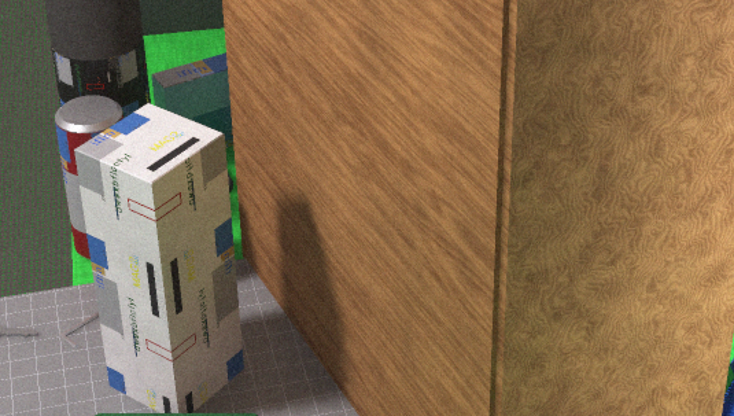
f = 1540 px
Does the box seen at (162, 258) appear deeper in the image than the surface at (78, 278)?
No.
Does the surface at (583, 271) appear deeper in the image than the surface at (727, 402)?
No.
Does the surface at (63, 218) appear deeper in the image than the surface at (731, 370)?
Yes.
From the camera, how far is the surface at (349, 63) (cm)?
I'd estimate 94.6 cm.
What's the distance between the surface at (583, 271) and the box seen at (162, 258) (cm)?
That's roughly 30.8 cm.
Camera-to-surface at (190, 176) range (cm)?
Roughly 102.3 cm from the viewpoint.
